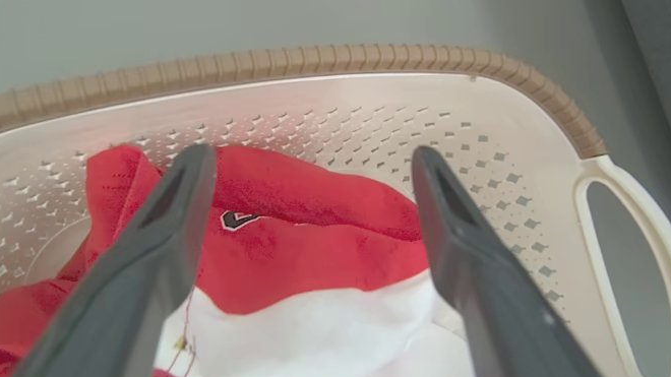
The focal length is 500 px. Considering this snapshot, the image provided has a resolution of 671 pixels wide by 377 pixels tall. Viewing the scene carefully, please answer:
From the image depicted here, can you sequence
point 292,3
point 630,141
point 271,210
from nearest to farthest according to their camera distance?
point 271,210 → point 292,3 → point 630,141

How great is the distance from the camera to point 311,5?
0.361m

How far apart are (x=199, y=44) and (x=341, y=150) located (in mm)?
127

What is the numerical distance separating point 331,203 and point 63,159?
11.4 cm

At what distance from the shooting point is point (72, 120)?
0.159 metres

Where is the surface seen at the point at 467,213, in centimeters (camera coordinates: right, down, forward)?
(2.8, 0.5, 10.6)

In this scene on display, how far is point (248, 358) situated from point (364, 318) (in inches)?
1.70

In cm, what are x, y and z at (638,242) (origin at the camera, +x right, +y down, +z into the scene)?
(26.3, 4.6, 44.4)

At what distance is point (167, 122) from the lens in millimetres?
189

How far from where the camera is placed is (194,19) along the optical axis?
1.071ft

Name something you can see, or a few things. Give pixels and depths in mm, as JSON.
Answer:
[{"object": "clothing", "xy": [307, 264], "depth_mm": 185}, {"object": "basket", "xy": [266, 62], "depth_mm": 177}]

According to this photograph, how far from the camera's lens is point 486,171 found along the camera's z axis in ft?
0.926

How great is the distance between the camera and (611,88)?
1.489ft

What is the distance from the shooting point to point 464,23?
410mm

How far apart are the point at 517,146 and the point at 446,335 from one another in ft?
0.356

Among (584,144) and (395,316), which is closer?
(395,316)

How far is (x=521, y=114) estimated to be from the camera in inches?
9.72

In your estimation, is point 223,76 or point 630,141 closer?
point 223,76
